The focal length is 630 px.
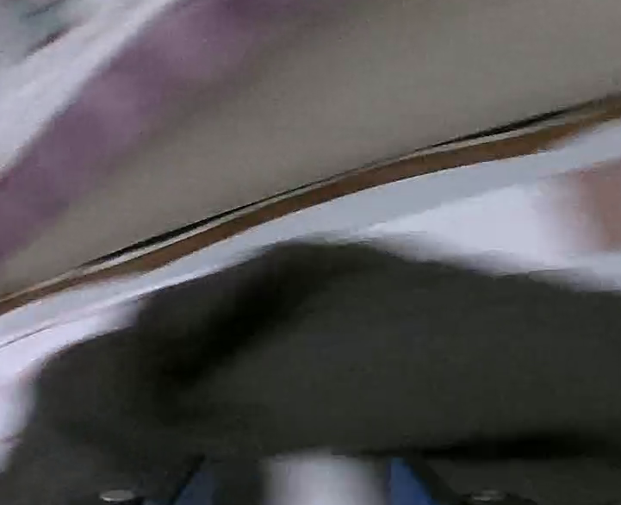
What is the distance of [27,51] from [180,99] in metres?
0.100

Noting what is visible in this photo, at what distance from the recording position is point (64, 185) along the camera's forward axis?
38.6cm

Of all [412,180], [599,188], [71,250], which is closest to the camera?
[599,188]

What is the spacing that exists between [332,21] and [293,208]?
119 millimetres

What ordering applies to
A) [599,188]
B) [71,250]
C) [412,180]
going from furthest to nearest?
[71,250]
[412,180]
[599,188]

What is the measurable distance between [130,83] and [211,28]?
58 mm

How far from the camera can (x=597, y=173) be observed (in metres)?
0.299

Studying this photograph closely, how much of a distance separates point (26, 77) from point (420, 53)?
226mm

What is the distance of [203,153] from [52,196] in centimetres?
10.9

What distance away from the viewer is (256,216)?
1.290 feet

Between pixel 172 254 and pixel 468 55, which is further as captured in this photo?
pixel 172 254

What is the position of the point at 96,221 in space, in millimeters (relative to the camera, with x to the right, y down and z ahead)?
(-144, -23, 413)

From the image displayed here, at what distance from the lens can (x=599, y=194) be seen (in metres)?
0.289

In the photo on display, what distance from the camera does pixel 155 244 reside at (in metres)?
0.421

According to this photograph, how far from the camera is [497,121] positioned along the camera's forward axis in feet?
1.143

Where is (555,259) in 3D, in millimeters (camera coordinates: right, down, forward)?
(110, 2, 271)

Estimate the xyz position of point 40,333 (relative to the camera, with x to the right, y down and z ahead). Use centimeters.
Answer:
(-18.7, 5.3, 41.0)

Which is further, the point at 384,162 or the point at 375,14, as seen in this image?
the point at 384,162

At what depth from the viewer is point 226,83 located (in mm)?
340

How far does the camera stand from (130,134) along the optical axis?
1.157 feet

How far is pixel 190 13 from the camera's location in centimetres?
30.1

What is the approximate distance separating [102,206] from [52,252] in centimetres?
6.4
